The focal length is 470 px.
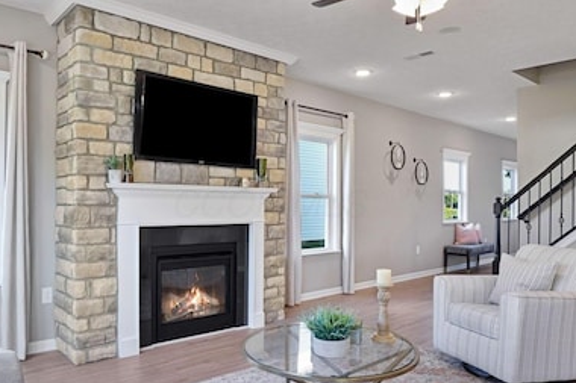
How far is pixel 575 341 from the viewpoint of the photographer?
9.92 ft

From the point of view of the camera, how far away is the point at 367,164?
6.59m

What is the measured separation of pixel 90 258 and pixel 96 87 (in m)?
1.27

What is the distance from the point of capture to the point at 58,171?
12.0 feet

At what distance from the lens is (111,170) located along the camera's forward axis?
349cm

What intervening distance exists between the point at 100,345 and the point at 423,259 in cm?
556

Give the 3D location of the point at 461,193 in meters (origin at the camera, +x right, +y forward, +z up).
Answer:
(3.13, 8.64, -0.03)

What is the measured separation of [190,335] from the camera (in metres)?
4.01

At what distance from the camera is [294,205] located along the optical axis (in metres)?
5.32

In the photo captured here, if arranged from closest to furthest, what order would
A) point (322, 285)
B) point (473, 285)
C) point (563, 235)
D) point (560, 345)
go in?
point (560, 345) < point (473, 285) < point (563, 235) < point (322, 285)

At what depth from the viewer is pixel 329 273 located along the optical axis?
6.02 meters

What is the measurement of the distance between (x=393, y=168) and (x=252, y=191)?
129 inches

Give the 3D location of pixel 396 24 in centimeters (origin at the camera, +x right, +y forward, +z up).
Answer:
(88, 393, 137)

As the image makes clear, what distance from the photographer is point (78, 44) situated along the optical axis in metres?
3.41

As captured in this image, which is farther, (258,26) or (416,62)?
(416,62)

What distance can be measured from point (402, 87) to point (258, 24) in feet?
8.55

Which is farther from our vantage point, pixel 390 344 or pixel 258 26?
pixel 258 26

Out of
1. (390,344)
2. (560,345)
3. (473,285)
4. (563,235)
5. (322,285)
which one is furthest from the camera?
(322,285)

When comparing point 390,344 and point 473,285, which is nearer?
point 390,344

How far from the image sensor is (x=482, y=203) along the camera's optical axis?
29.9ft

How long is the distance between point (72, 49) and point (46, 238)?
58.4 inches

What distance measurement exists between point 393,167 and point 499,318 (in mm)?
4120

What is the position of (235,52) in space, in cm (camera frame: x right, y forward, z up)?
(-49, 435, 128)
